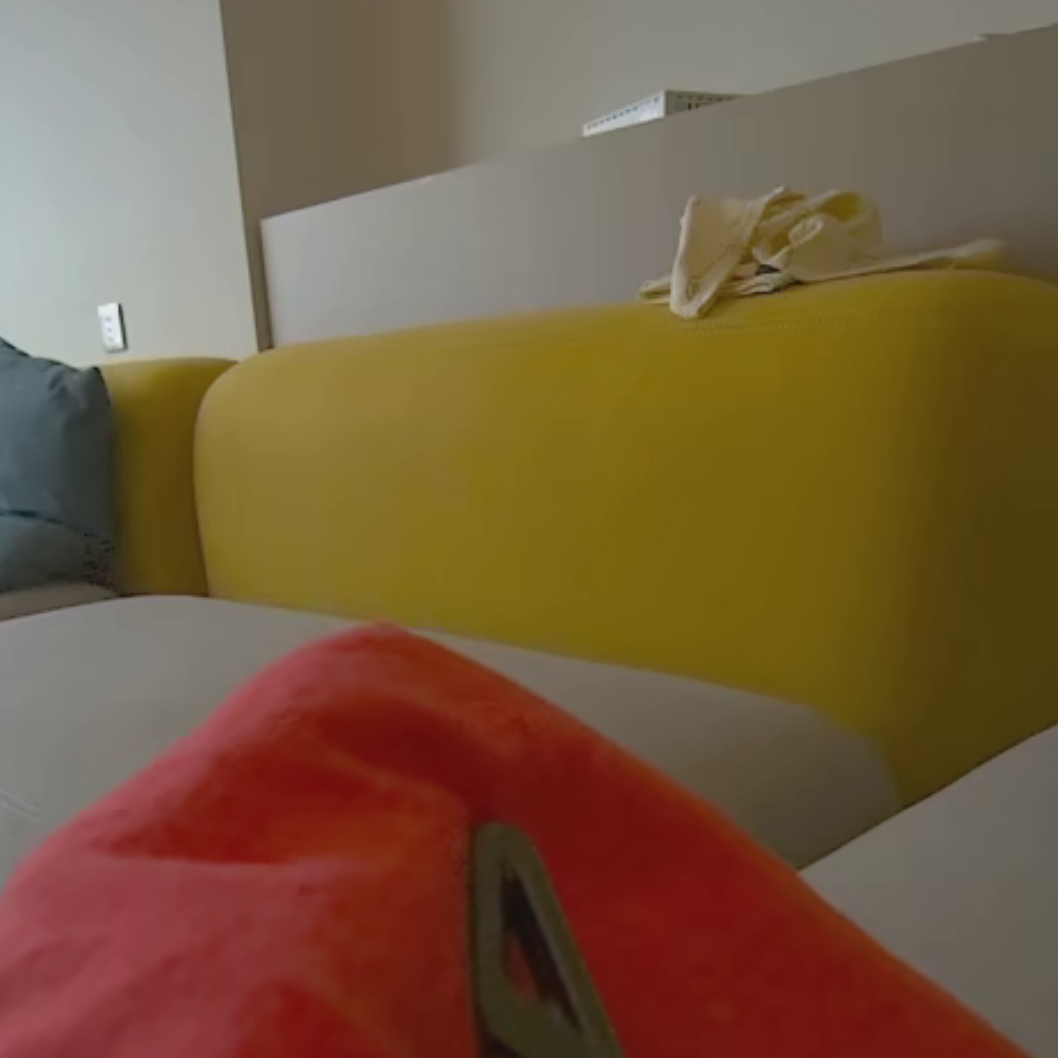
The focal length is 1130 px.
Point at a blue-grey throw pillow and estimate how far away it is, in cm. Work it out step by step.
Pixel: (23, 530)
Opposite edges: (11, 591), (68, 368)
Size in the image = sqrt((68 - 11)^2 + (591 - 368)^2) = 230 px
Actual size: about 31.5 cm
Depth = focal length * actual size / size in the image = 1130 * 31.5 / 230 = 154.8 cm
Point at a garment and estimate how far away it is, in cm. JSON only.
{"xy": [774, 240], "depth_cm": 94.4}
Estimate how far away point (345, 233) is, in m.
1.594
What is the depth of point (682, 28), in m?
1.412
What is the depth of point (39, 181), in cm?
218.3
